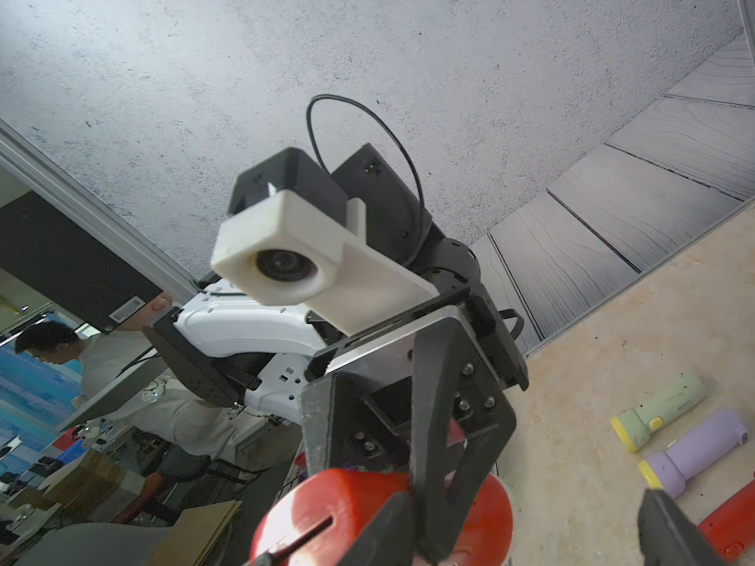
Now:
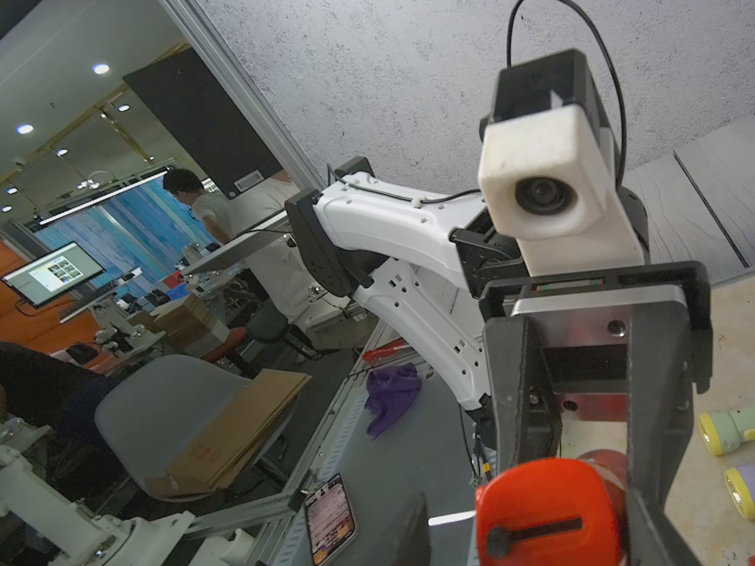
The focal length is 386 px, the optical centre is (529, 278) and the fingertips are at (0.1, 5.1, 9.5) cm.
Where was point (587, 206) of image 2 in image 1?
[321, 264]
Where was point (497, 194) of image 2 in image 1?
[235, 274]
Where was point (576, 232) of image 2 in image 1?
[327, 286]
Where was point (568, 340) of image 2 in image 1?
[384, 380]
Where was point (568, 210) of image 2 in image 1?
[315, 271]
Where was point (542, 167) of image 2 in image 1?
[257, 244]
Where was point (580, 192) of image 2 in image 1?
[307, 254]
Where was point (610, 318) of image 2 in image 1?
[406, 349]
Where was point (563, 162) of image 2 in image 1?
[270, 235]
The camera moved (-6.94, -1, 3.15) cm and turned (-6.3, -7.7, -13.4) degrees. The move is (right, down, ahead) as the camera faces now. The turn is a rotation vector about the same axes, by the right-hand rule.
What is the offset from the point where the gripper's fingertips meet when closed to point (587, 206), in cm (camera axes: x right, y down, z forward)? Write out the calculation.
In image 1: (321, 264)
Lens distortion: small
Without the rotation = (321, 264) rotated by (6.3, 7.7, 13.4) degrees = (394, 183)
Disparity in x = 394 − 587 = -193 px
Pixels from centre = 394 − 529 = -135 px
Depth = (focal length × move right − pixels from centre × move ahead) / disparity = (386 × (-6.94) − (-135) × 3.15) / (-193) = (-2678.84 − (-425.25)) / (-193) = -2253.59 / (-193) = 11.7 cm
Right of the camera ≈ 1.8 cm
Down from the camera ≈ -2.0 cm
From the fingertips = (right, down, depth) − fingertips = (1.8, -2.0, 11.7) − (0.1, 5.1, 9.5) = (1.7, -7.1, 2.2) cm
Between the fingers? no
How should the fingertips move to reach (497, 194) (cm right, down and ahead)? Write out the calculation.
In image 1: (235, 274)
Lens distortion: small
Without the rotation = (235, 274) rotated by (6.3, 7.7, 13.4) degrees = (318, 176)
Disparity in x = 318 − 497 = -179 px
Pixels from centre = 318 − 529 = -211 px
Depth = (focal length × move right − pixels from centre × move ahead) / disparity = (386 × (-6.94) − (-211) × 3.15) / (-179) = (-2678.84 − (-664.65)) / (-179) = -2014.19 / (-179) = 11.3 cm
Right of the camera ≈ -0.9 cm
Down from the camera ≈ -2.3 cm
From the fingertips = (right, down, depth) − fingertips = (-0.9, -2.3, 11.3) − (0.1, 5.1, 9.5) = (-1.0, -7.4, 1.8) cm
Between the fingers? no
